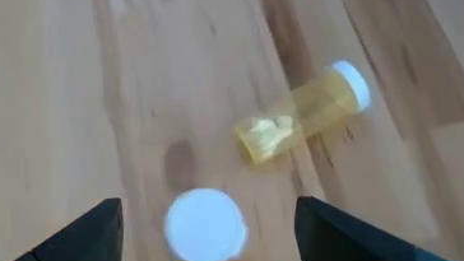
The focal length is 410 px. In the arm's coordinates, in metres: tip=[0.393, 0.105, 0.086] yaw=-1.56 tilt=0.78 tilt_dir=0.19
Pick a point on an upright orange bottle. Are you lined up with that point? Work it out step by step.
Upright orange bottle: at (205, 227)
Going straight down, the gripper lands at: (224, 235)
Offset right in the image ≈ -0.006 m
Offset up in the image ≈ 0.003 m
Image right, in the arm's axes = (cos(yaw), sin(yaw)) = (cos(-1.56), sin(-1.56)) = (0.011, -1.000)
Image up, in the arm's axes = (-sin(yaw), cos(yaw)) = (1.000, 0.011)
Move = offset right * image right + offset up * image up = -0.006 * (0.011, -1.000) + 0.003 * (1.000, 0.011) = (0.003, 0.006) m
Goal = tip + move = (0.393, 0.105) + (0.003, 0.006) = (0.396, 0.111) m
Distance to move = sqrt(0.003^2 + 0.006^2) = 0.007 m
Lined up (within 0.02 m)? 0.007 < 0.02, so yes
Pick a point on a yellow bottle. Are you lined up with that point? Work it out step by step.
Yellow bottle: at (300, 115)
Going straight down, the gripper lands at: (224, 235)
Offset right in the image ≈ 0.038 m
Offset up in the image ≈ 0.070 m
Image right, in the arm's axes = (cos(yaw), sin(yaw)) = (cos(-1.56), sin(-1.56)) = (0.011, -1.000)
Image up, in the arm's axes = (-sin(yaw), cos(yaw)) = (1.000, 0.011)
Move = offset right * image right + offset up * image up = 0.038 * (0.011, -1.000) + 0.070 * (1.000, 0.011) = (0.070, -0.037) m
Goal = tip + move = (0.393, 0.105) + (0.070, -0.037) = (0.463, 0.068) m
Distance to move = sqrt(0.070^2 + (-0.037)^2) = 0.079 m
Lined up (within 0.02 m)? 0.079 >= 0.02, so no
